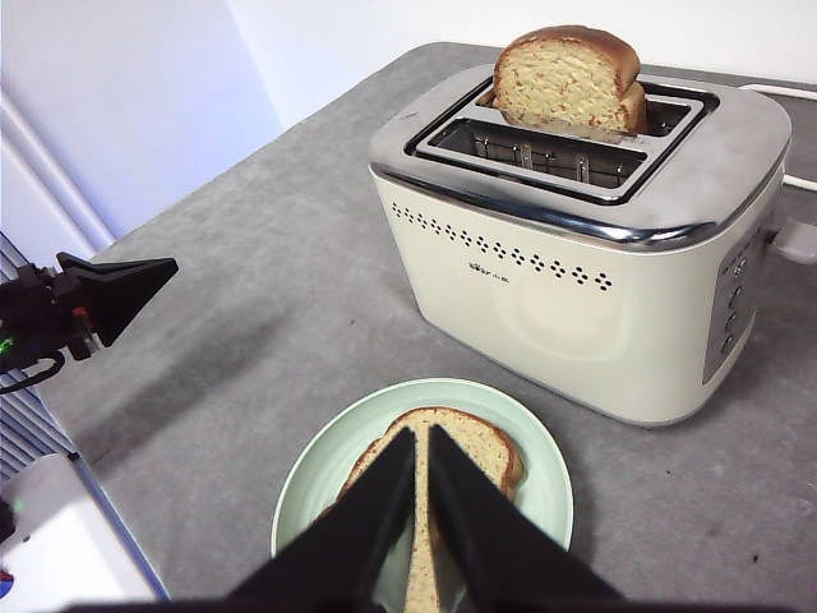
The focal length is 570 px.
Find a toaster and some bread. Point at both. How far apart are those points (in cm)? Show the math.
Toaster: pixel (594, 258), depth ≈ 30.3 cm
Bread: pixel (568, 75), depth ≈ 36.3 cm
Offset across the image ≈ 11.9 cm
Depth offset = 36.3 - 30.3 = 6.0 cm
Distance = √(offset across the image² + depth offset²) = √(11.9² + 6.0²) = 13.3 cm
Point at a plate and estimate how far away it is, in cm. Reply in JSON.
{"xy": [319, 473], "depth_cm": 43.8}
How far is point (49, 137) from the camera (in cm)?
120.3
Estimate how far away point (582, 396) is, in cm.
40.1
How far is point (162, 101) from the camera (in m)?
1.282
